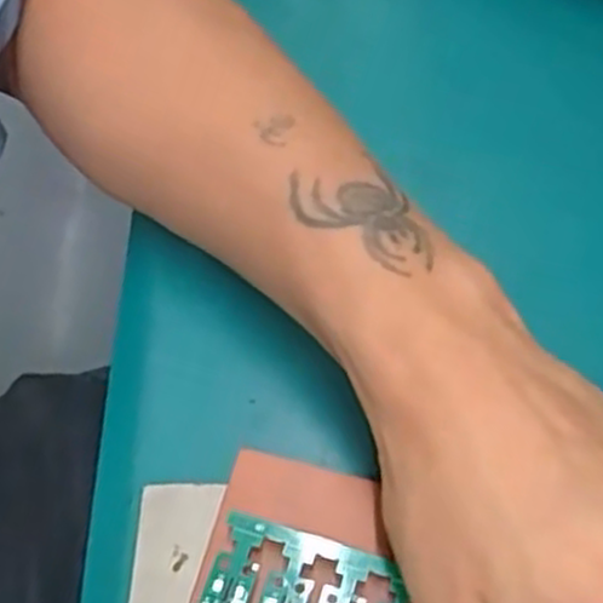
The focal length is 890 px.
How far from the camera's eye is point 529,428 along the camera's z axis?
24.0 centimetres

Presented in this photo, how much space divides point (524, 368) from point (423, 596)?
0.068m

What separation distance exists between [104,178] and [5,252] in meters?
0.857

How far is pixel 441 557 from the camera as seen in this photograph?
9.50 inches

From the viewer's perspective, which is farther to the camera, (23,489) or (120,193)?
(23,489)

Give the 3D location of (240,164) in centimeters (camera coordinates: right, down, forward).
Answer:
(-1.9, -4.4, 28.2)

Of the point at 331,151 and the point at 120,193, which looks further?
the point at 120,193

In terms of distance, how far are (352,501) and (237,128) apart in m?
0.126

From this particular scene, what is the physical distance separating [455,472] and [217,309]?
12.2cm

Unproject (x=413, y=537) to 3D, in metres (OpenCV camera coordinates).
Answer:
(0.031, 0.064, 0.247)

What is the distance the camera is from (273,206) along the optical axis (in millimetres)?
276

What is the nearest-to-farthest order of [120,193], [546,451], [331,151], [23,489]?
1. [546,451]
2. [331,151]
3. [120,193]
4. [23,489]

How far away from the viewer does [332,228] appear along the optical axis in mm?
268

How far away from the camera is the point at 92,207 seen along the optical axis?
1.109 meters

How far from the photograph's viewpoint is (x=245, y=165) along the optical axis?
0.926 ft

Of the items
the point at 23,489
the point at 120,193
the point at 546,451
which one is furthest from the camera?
the point at 23,489

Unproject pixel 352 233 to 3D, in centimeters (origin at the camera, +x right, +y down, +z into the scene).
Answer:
(1.6, -2.1, 26.5)

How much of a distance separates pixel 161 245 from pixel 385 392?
0.120 m

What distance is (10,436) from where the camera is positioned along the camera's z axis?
527 mm

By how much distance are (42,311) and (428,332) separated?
959 mm

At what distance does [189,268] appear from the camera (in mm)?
331

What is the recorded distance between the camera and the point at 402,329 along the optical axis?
0.831 ft

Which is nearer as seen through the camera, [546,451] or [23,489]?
[546,451]
